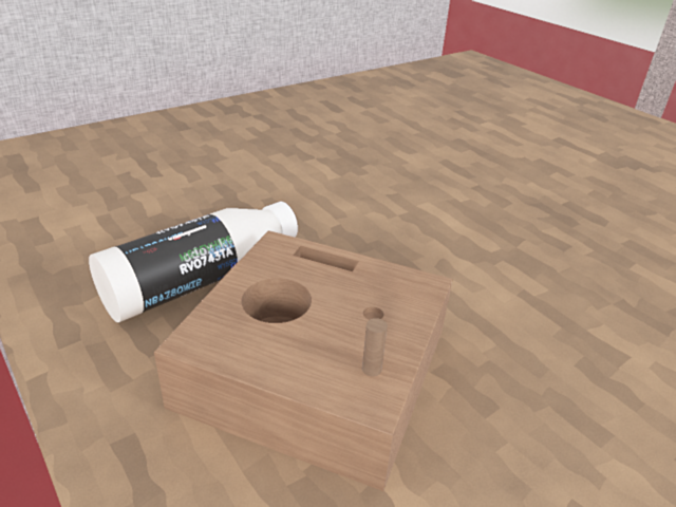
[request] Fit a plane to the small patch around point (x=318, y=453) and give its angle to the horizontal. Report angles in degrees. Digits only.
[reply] 90
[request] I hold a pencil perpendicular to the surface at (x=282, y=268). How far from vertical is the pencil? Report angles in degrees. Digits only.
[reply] 0
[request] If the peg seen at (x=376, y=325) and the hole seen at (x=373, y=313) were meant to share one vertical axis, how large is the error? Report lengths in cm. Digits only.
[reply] 4.3
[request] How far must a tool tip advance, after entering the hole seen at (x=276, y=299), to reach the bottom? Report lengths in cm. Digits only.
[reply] 3.1
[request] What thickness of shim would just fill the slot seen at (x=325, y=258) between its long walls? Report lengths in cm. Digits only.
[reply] 1.2
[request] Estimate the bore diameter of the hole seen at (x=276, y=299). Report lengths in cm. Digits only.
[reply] 4.1
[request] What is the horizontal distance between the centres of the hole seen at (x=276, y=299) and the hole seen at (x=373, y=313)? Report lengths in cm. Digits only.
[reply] 5.7
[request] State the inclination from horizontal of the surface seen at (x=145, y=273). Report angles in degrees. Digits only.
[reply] 52
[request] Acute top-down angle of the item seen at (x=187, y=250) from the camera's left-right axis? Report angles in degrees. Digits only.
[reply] 40
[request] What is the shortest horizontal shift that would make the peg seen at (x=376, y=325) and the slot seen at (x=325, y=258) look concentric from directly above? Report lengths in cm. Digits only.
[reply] 9.9
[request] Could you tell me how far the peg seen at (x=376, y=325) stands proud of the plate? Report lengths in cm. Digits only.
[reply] 3.0
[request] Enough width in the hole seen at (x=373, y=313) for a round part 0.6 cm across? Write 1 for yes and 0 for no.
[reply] 1
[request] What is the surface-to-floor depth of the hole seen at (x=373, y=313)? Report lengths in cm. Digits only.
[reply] 0.4
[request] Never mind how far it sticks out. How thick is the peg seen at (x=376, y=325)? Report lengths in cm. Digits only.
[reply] 1.0
